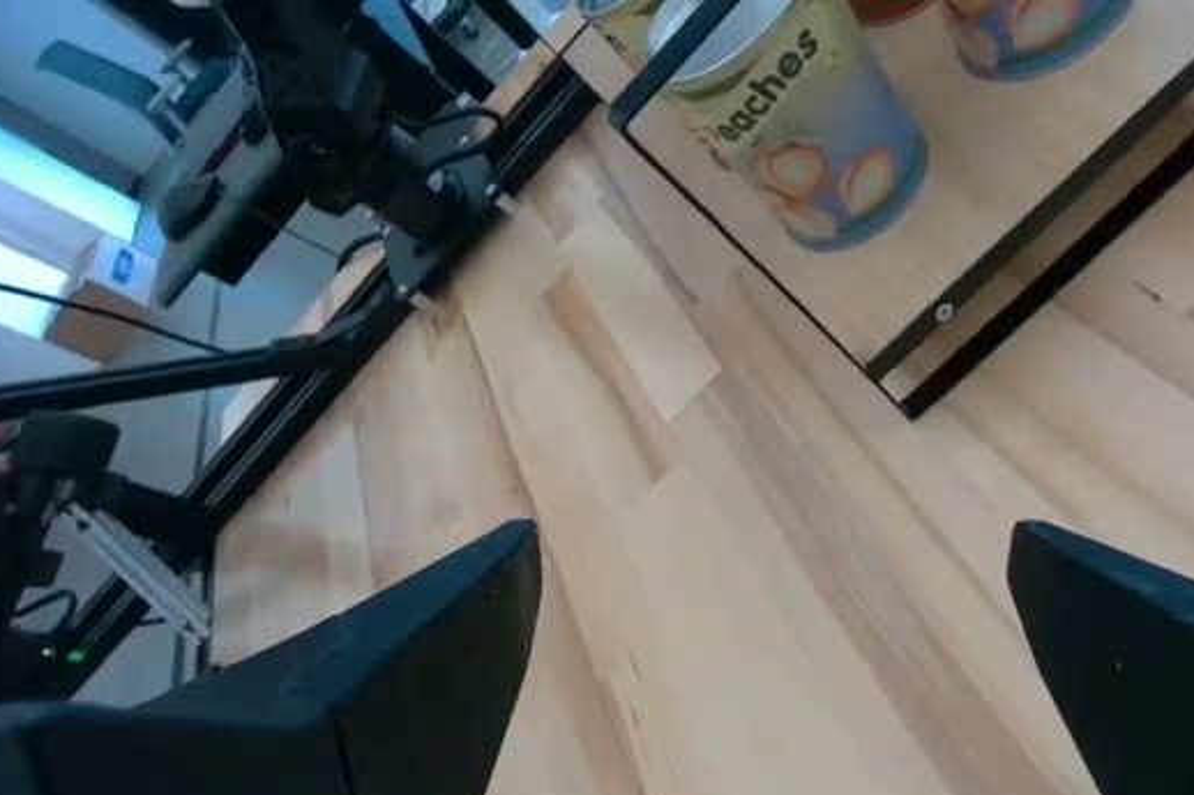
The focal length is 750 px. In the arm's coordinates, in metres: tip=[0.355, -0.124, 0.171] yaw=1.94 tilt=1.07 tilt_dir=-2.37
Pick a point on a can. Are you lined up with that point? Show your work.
Can: pixel (780, 93)
Going straight down, the gripper lands at: (1080, 739)
Error right in the image ≈ -0.017 m
Error up in the image ≈ 0.178 m
Image right, in the arm's axes = (cos(yaw), sin(yaw)) = (cos(1.94), sin(1.94)) = (-0.361, 0.933)
Image up, in the arm's axes = (-sin(yaw), cos(yaw)) = (-0.933, -0.361)
Move = error right * image right + error up * image up = -0.017 * (-0.361, 0.933) + 0.178 * (-0.933, -0.361) = (-0.160, -0.080) m
Goal = tip + move = (0.355, -0.124) + (-0.160, -0.080) = (0.195, -0.204) m
Length of the move = sqrt((-0.160)^2 + (-0.080)^2) = 0.179 m
Lined up (within 0.02 m)? 0.179 >= 0.02, so no
